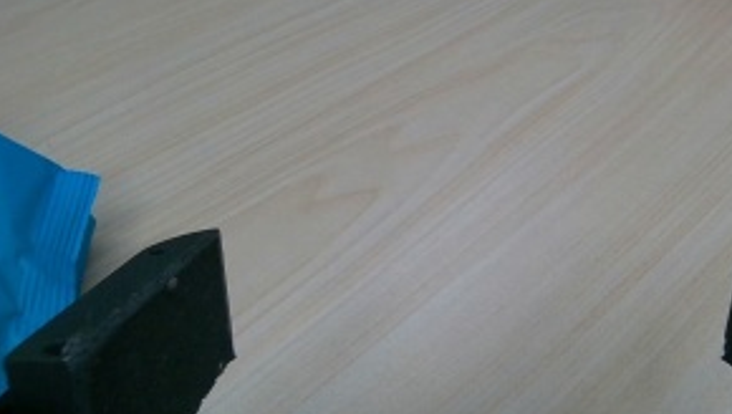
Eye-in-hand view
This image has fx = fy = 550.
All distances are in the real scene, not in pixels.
The distance of point (602, 342) from point (49, 137) is about twenty-four centimetres.
The vector from point (294, 142) to point (167, 299) has a length of fifteen centimetres.
The real-world distance between point (543, 152) and point (56, 26) is approximately twenty-eight centimetres.
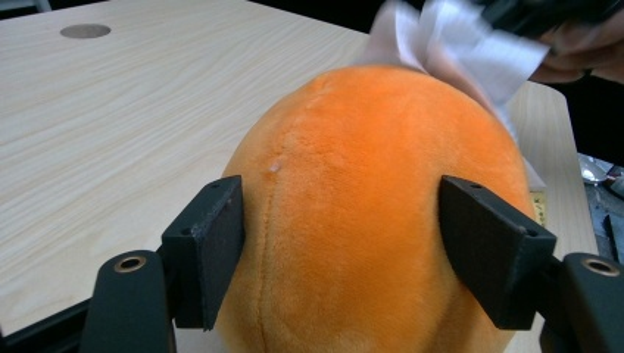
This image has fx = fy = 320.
The distance of the table located at (109, 131) from point (489, 24) is about twenty-five centimetres.
The vector from point (604, 203) to the orange plush ball located at (368, 212) has a length of one hundred seventy centimetres.
The real-world distance between point (261, 130) and point (562, 140) is approximately thirty-two centimetres.
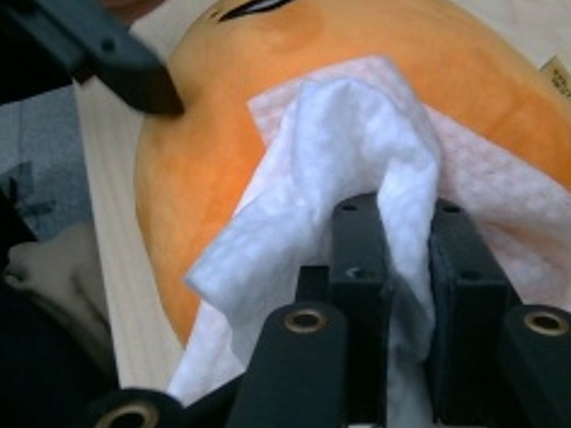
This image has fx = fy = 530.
The distance of point (567, 211) from the wipe located at (376, 151) is about four centimetres.
The vector from point (151, 380) to point (489, 189) has a length of sixteen centimetres.
The real-world distance between point (260, 269) and point (112, 206) is approximately twenty centimetres.
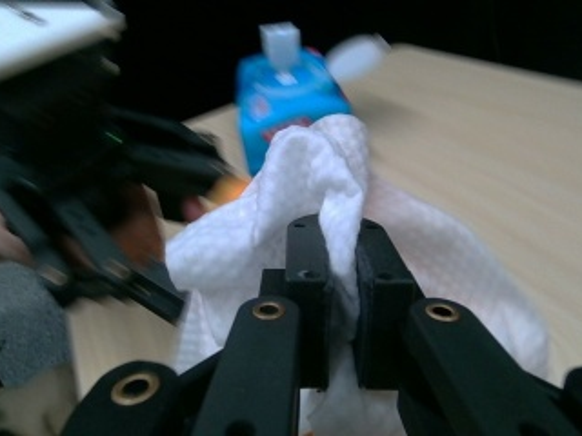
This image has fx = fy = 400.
The distance of point (262, 206) from point (59, 102) is about thirteen centimetres.
The vector from the wipe located at (317, 182) to point (531, 347) has a length of seven centimetres.
The real-world distance between point (164, 173) and point (546, 193) is approximately thirty-one centimetres.
